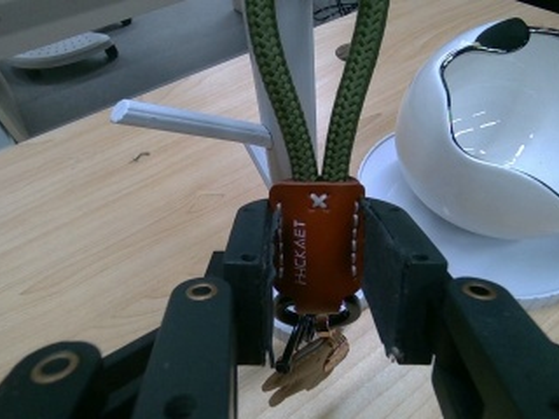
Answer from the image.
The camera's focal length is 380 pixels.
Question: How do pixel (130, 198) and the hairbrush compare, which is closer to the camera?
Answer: hairbrush not found

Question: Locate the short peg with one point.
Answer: (189, 124)

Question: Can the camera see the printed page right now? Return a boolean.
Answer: false

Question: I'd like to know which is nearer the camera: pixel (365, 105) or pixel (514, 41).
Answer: pixel (514, 41)

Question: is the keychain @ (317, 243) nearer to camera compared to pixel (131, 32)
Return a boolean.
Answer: true

